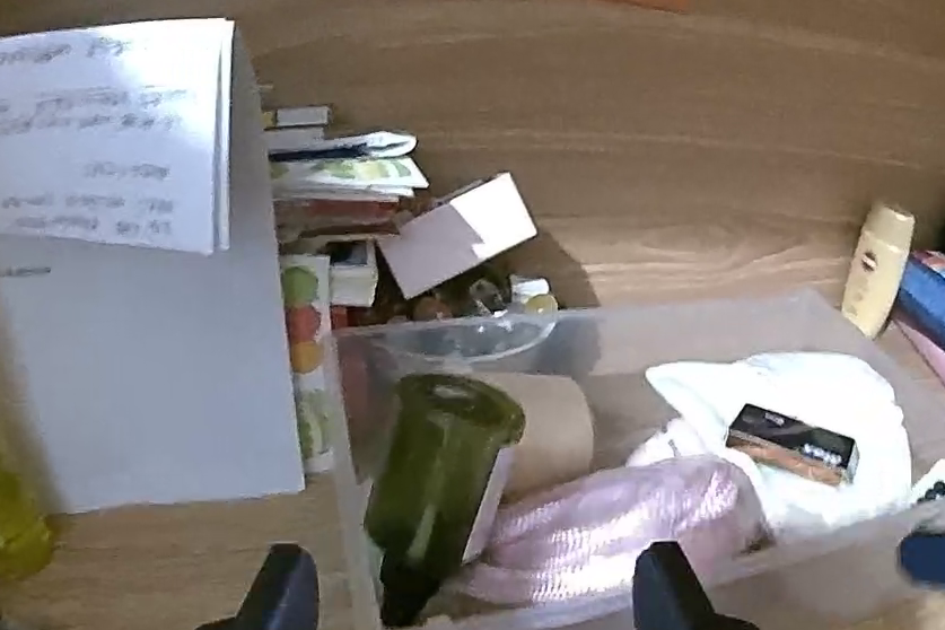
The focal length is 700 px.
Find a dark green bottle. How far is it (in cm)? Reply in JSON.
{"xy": [440, 460], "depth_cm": 20.1}
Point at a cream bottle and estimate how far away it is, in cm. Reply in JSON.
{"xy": [875, 268], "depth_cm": 43.6}
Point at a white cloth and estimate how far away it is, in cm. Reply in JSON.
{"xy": [807, 386], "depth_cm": 25.7}
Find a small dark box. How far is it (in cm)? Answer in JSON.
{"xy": [796, 443], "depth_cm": 23.3}
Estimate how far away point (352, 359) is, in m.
0.301
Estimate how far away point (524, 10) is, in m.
0.338
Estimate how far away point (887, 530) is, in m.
0.208
